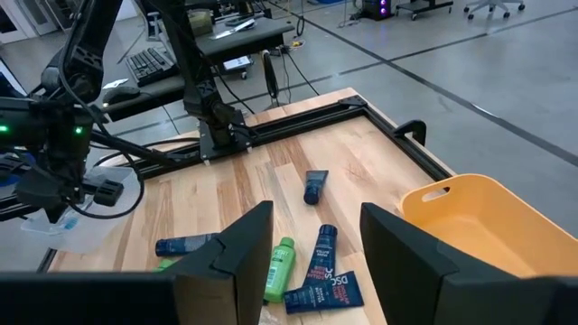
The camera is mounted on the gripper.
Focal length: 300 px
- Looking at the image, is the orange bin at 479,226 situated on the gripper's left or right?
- Right
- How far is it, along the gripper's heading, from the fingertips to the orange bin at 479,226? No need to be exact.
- 29 centimetres
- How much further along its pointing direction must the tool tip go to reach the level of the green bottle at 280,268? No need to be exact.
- 25 centimetres
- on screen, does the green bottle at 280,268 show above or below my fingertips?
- Below
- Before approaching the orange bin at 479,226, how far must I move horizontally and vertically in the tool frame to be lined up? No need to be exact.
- Right by 28 centimetres / down by 19 centimetres
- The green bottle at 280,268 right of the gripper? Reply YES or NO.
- NO
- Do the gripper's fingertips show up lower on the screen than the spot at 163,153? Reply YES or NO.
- YES
